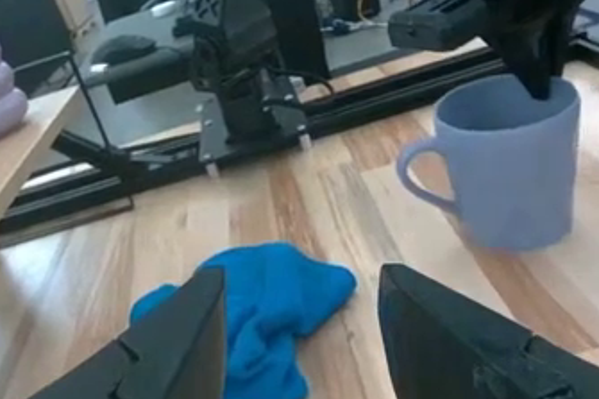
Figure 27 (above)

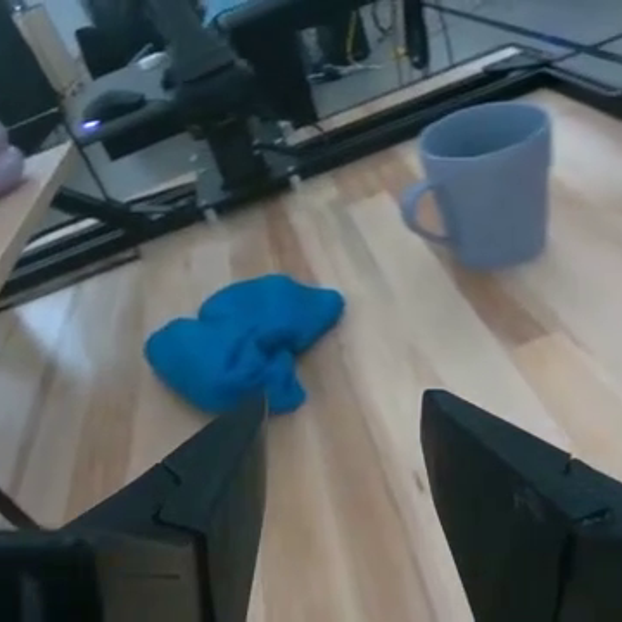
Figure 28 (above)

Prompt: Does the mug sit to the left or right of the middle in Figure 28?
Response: right

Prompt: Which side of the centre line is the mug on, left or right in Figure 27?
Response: right

